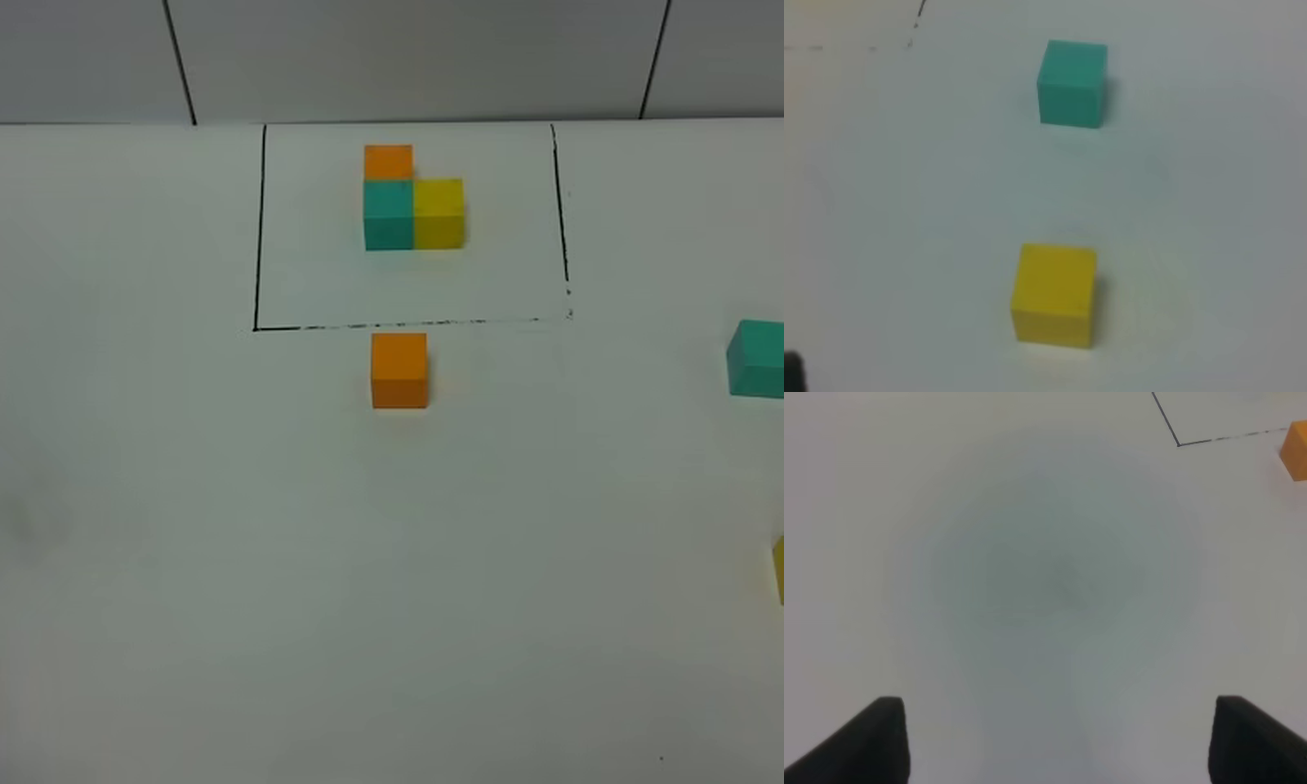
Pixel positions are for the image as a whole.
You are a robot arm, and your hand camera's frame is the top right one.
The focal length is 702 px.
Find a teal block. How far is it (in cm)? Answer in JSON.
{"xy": [1072, 83], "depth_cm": 40.6}
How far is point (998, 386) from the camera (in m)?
0.33
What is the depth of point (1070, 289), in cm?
32.1
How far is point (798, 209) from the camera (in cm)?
40.9
